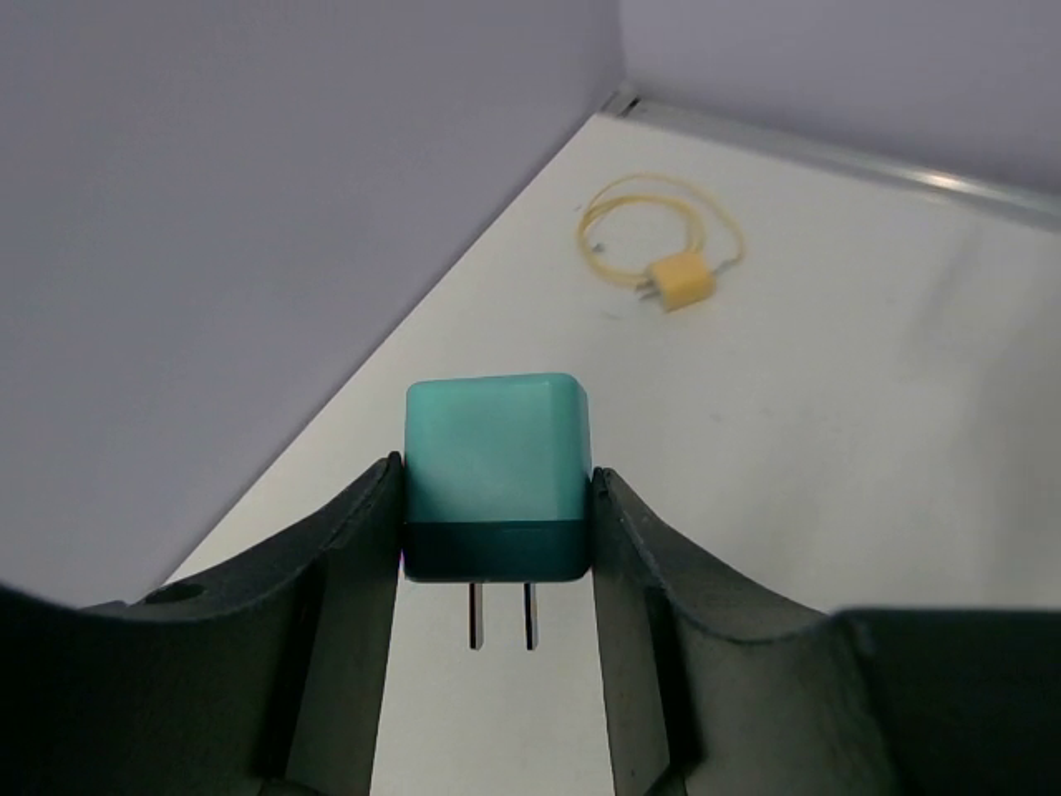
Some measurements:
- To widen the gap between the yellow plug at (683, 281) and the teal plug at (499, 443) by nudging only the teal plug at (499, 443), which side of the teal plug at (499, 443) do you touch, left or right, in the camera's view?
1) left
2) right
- 2)
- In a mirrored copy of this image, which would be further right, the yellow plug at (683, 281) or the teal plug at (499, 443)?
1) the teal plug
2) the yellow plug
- 1)
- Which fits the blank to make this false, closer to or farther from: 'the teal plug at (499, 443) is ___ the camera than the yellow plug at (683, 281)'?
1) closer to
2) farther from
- 2)
